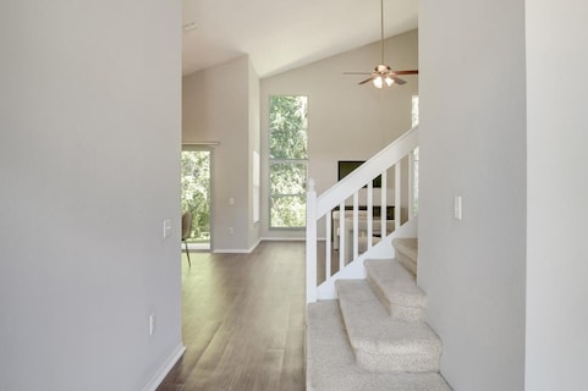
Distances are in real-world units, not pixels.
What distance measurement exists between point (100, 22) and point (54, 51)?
421 millimetres

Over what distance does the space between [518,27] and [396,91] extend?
7.65 metres

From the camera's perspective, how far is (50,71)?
57.2 inches

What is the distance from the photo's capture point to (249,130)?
7.48 metres

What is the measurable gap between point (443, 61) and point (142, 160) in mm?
1863

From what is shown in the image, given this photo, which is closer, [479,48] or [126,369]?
[479,48]

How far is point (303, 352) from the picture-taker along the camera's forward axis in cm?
283

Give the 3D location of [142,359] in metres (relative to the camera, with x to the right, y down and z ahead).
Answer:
(-0.88, 0.96, 2.22)

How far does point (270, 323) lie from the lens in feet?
11.3

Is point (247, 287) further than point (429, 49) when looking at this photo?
Yes

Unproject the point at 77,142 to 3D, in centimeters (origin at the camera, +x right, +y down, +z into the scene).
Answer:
(-92, -23, 163)

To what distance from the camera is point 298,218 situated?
879 centimetres

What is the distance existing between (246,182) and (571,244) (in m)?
6.34

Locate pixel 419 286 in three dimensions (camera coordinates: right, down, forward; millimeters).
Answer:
(870, 628, 2589)

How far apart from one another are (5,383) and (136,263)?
958 mm

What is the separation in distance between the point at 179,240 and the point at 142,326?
779 mm

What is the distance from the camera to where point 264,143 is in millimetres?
8802

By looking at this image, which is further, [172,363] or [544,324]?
[172,363]

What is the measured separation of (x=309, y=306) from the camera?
314 centimetres

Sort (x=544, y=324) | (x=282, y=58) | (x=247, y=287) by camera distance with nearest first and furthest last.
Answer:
(x=544, y=324)
(x=247, y=287)
(x=282, y=58)

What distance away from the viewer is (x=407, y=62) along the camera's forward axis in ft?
28.4

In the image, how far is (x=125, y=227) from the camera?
2042 mm

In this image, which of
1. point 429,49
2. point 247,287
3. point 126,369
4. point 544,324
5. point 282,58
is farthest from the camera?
point 282,58
